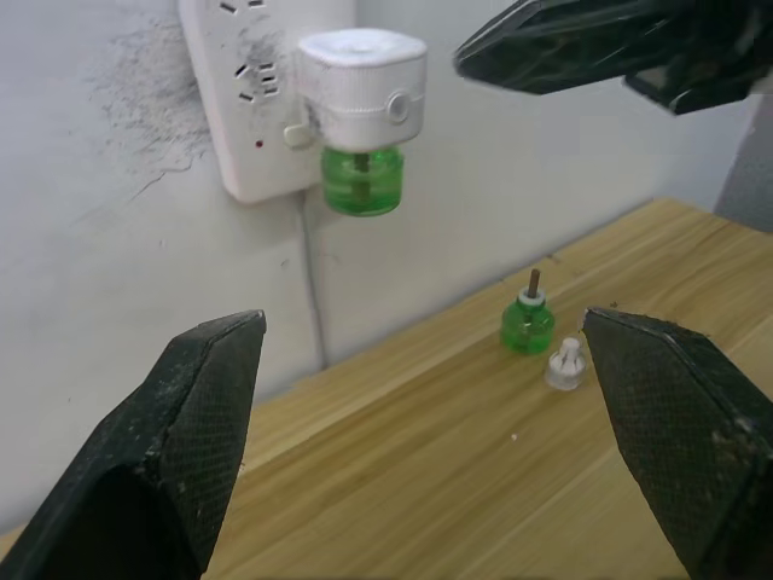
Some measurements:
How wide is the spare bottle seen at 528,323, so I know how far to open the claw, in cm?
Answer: 4.1
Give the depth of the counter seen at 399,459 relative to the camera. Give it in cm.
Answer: 34.1
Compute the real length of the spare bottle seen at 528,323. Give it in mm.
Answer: 59
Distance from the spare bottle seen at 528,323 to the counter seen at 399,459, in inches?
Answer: 6.4
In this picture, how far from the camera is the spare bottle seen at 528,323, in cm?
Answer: 40.9
